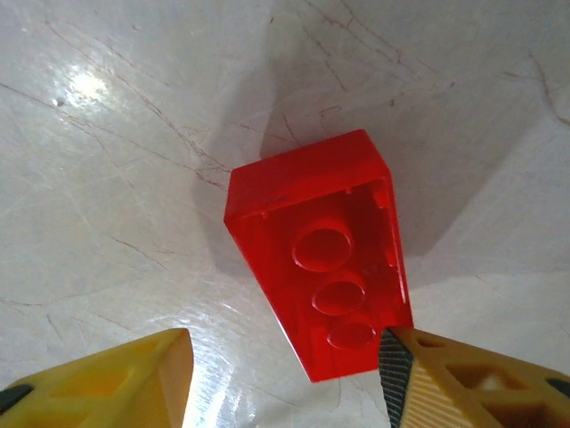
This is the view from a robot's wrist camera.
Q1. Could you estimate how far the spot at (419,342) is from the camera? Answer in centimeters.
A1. In camera coordinates, the spot at (419,342) has a depth of 8.0 cm.

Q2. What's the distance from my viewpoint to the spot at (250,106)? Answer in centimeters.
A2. The spot at (250,106) sits 7.9 cm from the camera.

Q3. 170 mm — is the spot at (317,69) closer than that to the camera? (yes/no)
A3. Yes

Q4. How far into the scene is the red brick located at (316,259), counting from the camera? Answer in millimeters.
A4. The red brick located at (316,259) sits 75 mm from the camera.

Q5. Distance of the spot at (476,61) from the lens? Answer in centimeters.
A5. The spot at (476,61) appears at a camera distance of 7.2 cm.

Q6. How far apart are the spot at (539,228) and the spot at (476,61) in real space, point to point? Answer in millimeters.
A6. A straight line from the spot at (539,228) to the spot at (476,61) would be 56 mm long.

